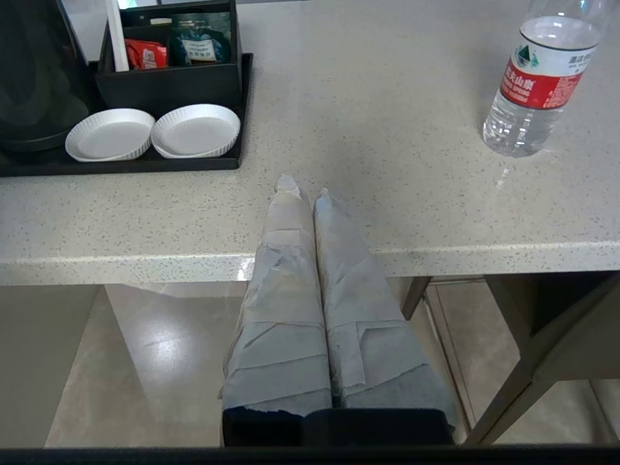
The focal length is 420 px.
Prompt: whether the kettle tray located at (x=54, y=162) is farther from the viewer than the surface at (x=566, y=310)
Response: no

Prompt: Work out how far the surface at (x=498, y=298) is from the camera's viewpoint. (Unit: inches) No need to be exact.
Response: Depth: 28 inches.

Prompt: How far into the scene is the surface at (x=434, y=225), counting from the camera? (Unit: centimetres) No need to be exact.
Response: Somewhere near 39 centimetres.

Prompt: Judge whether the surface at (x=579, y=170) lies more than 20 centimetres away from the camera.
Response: yes

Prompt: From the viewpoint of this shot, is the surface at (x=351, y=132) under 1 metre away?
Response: yes

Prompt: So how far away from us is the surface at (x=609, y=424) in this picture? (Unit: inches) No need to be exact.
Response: Roughly 42 inches from the viewpoint.

